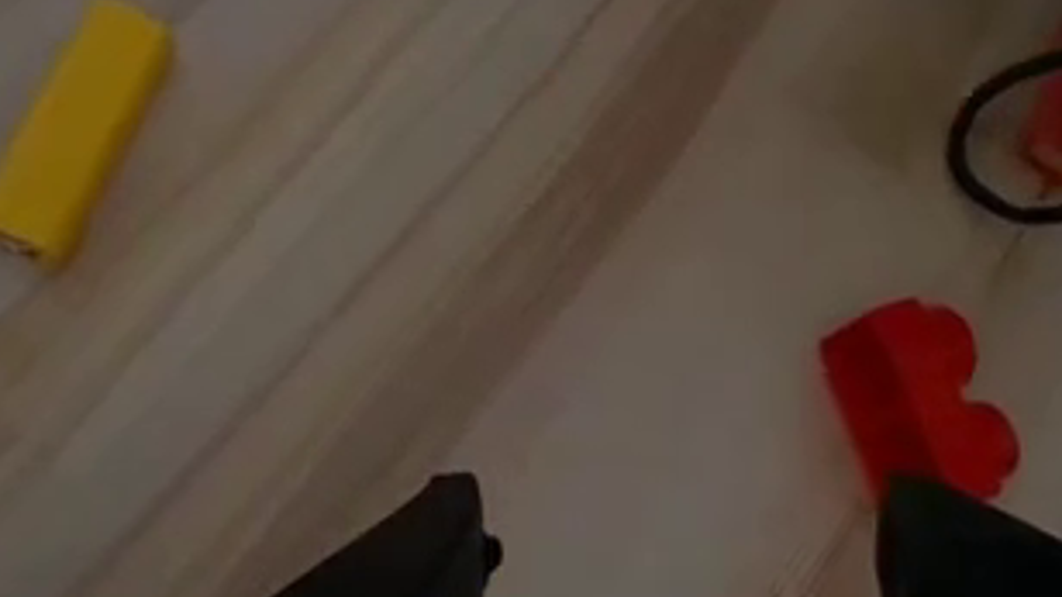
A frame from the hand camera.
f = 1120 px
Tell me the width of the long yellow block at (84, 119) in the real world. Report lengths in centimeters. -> Close to 2.6cm.
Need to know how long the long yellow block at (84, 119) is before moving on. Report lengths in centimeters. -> It comes to about 7.5cm.
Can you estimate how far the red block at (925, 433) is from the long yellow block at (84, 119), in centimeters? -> Best guess: 25.2cm.
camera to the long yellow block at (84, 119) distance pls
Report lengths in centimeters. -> Around 30.4cm.
